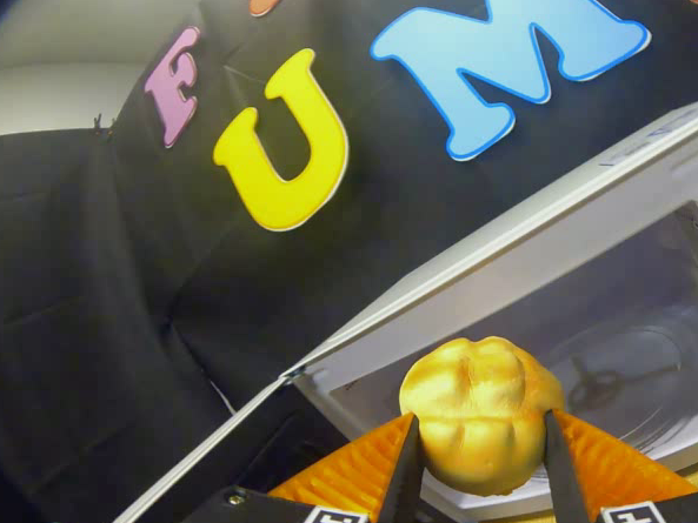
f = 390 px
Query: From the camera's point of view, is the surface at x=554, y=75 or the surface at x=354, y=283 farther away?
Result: the surface at x=354, y=283
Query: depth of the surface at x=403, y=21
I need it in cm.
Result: 48.7cm
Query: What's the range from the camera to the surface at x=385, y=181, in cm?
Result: 56.2cm
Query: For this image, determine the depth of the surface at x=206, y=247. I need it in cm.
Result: 80.8cm
